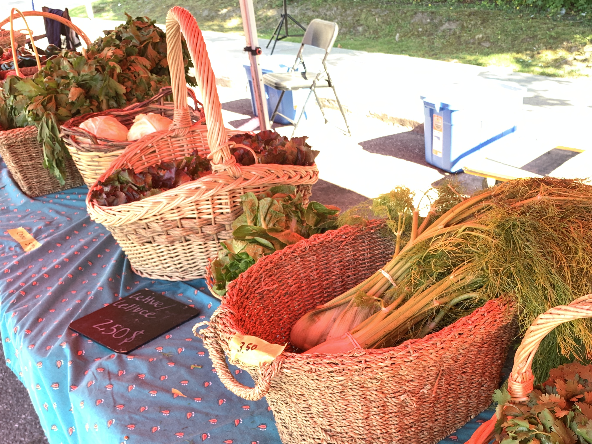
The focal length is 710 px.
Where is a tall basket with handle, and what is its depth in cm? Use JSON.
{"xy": [200, 200], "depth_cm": 115.4}
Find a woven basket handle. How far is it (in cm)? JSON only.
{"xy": [204, 82], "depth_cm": 110.2}
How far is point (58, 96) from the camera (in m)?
1.64
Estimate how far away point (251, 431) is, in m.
0.96
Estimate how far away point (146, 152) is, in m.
1.42
